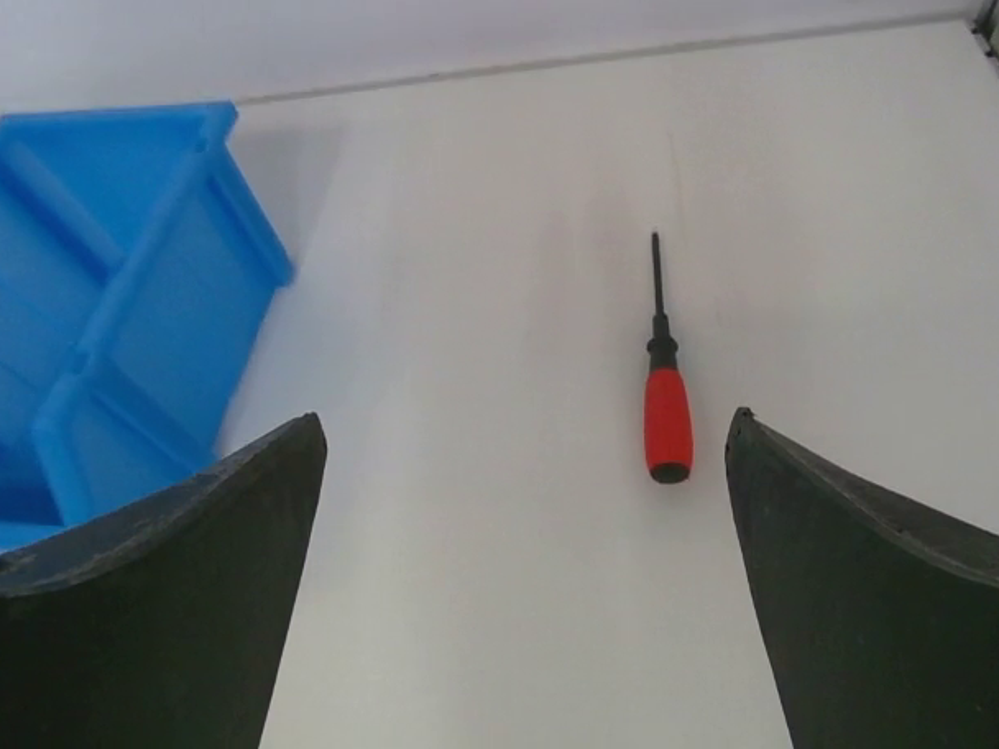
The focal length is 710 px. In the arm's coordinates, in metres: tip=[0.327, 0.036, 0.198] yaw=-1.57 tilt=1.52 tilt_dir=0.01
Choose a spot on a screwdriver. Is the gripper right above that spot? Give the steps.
Screwdriver: at (666, 396)
Spot straight below the gripper: (597, 651)
Gap right in the picture ≈ 0.041 m
Gap up in the picture ≈ 0.111 m
Picture right, in the arm's axes = (cos(yaw), sin(yaw)) = (cos(-1.57), sin(-1.57)) = (0.001, -1.000)
Picture up, in the arm's axes = (-sin(yaw), cos(yaw)) = (1.000, 0.001)
Move = gap right × picture right + gap up × picture up = 0.041 × (0.001, -1.000) + 0.111 × (1.000, 0.001) = (0.111, -0.041) m
Target = tip + move = (0.327, 0.036) + (0.111, -0.041) = (0.438, -0.005) m
Length of the move = √(0.111² + (-0.041)²) = 0.118 m
Lined up (within 0.02 m)? 0.118 ≥ 0.02, so no
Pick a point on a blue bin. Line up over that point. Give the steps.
Blue bin: at (43, 334)
Spot straight below the gripper: (597, 651)
Gap right in the picture ≈ -0.326 m
Gap up in the picture ≈ 0.187 m
Picture right, in the arm's axes = (cos(yaw), sin(yaw)) = (cos(-1.57), sin(-1.57)) = (0.001, -1.000)
Picture up, in the arm's axes = (-sin(yaw), cos(yaw)) = (1.000, 0.001)
Move = gap right × picture right + gap up × picture up = -0.326 × (0.001, -1.000) + 0.187 × (1.000, 0.001) = (0.187, 0.326) m
Target = tip + move = (0.327, 0.036) + (0.187, 0.326) = (0.514, 0.362) m
Length of the move = √(0.187² + 0.326²) = 0.376 m
Lined up to begin with (within 0.02 m)? 0.376 ≥ 0.02, so no
